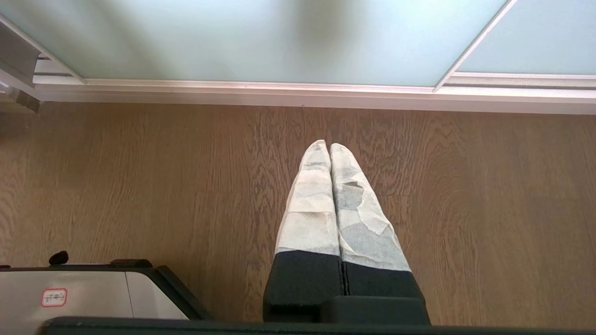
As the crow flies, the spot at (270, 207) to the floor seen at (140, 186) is 322 millimeters.
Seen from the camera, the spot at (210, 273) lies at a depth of 679 millimeters.
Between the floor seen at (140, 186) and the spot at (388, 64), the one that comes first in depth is the spot at (388, 64).
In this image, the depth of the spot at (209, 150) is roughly 753 millimeters.
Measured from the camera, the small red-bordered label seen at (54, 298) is 416 millimeters away.
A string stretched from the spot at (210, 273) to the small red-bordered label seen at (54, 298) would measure 304 millimeters.
